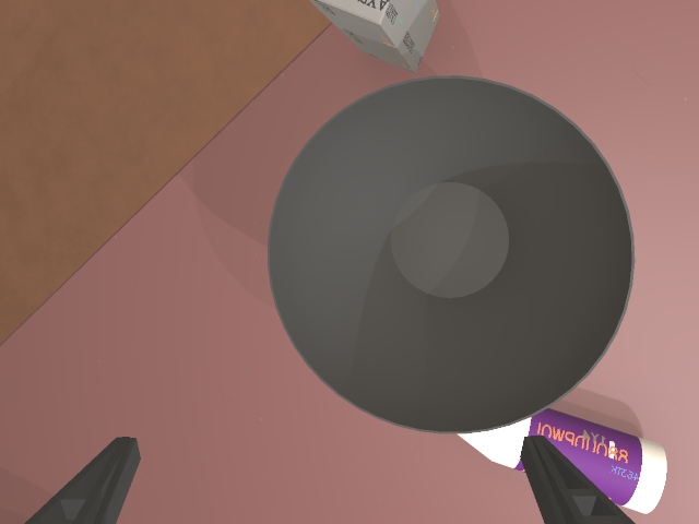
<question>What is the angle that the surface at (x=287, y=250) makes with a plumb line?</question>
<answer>~21°</answer>
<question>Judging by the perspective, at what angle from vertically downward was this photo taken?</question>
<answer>~16°</answer>
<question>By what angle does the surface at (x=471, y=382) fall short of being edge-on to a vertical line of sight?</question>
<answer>~27°</answer>
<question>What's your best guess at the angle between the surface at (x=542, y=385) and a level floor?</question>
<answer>~70°</answer>
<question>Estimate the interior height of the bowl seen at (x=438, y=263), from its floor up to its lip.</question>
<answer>~9.9 cm</answer>
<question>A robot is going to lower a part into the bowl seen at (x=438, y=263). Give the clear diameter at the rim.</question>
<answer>~19.3 cm</answer>
